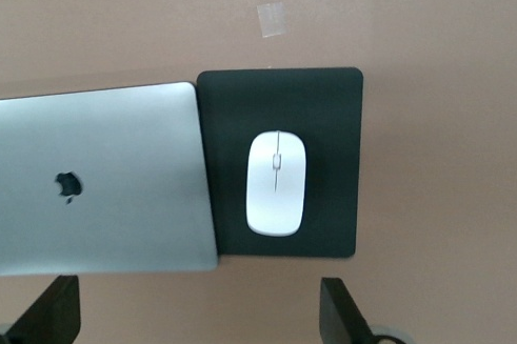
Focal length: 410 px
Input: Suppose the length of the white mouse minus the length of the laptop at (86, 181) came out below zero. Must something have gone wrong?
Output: no
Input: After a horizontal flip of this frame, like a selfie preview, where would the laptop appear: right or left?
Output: right
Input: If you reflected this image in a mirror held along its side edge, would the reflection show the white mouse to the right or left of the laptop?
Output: left
